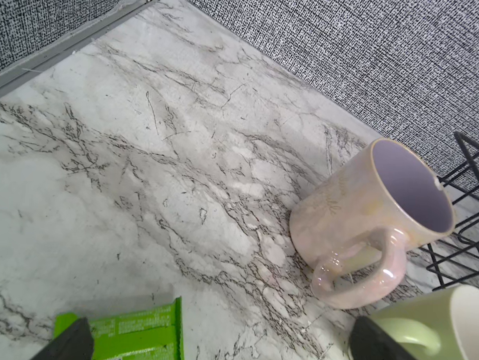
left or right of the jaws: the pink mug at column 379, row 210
right

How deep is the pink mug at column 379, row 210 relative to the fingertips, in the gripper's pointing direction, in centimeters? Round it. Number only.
10

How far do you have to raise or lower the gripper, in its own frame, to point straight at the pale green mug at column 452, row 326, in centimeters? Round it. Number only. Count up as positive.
-6

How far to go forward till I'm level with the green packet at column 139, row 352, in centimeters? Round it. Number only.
5

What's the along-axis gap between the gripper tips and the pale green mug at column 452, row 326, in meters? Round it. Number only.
0.05

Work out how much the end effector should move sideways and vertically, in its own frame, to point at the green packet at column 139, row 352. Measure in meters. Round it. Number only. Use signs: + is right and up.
[-0.05, -0.08]

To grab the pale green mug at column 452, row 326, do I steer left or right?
right

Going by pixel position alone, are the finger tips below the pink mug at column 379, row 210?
yes

